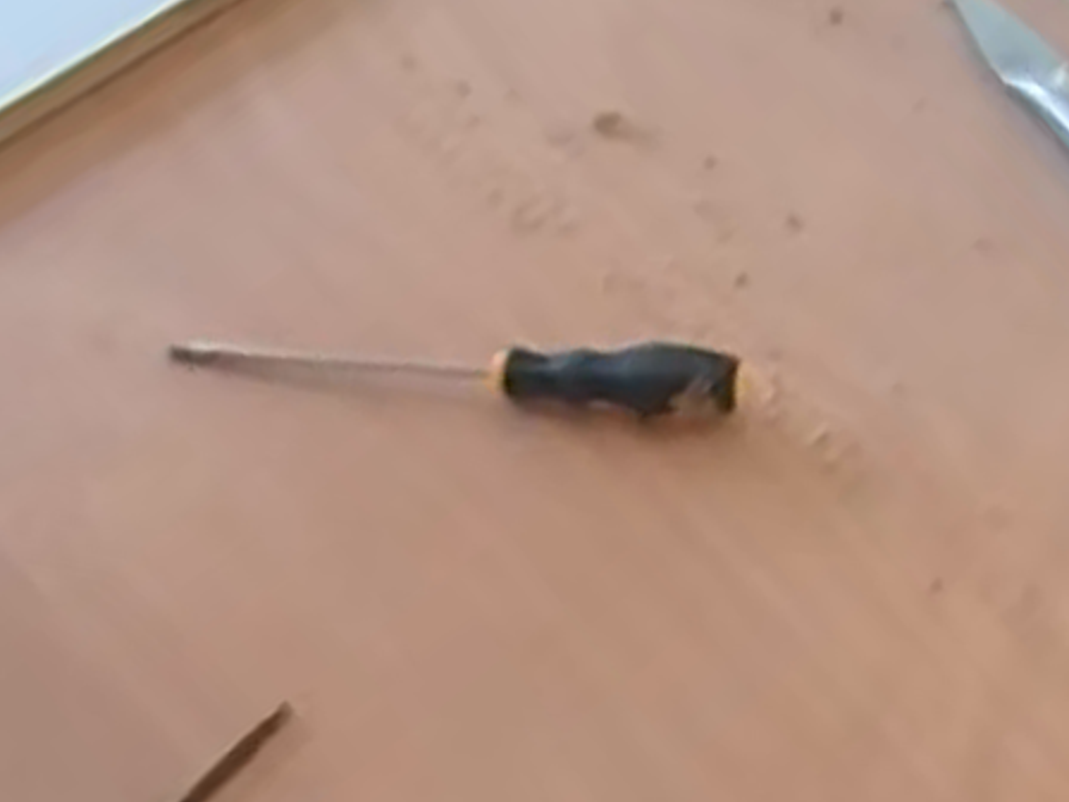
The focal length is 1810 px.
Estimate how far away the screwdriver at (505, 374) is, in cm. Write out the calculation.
Opposite edges: (180, 363), (743, 367)
True span across the view ≈ 24.1 cm
Span in pixels = sqrt((743 - 180)^2 + (367 - 363)^2) = 563 px
Distance from the camera = focal length * true span / span in pixels = 1810 * 24.1 / 563 = 77.5 cm
